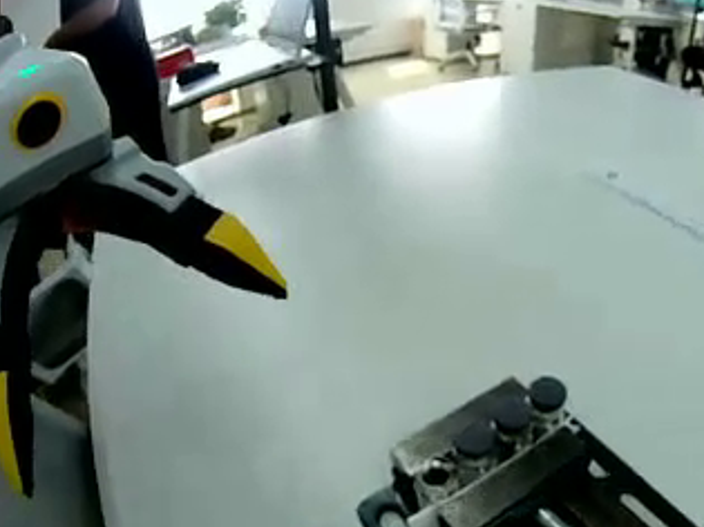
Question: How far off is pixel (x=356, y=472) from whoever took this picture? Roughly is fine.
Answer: 26 centimeters

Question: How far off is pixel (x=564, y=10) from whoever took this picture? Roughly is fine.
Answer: 317 centimeters

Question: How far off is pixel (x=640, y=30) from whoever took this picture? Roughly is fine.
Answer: 319 centimeters

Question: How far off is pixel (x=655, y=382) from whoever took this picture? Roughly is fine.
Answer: 26 centimeters

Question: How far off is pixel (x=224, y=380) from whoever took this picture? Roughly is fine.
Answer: 34 centimeters

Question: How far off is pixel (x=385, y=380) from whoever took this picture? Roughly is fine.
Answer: 31 centimeters

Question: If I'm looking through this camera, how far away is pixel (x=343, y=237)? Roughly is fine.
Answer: 47 centimeters

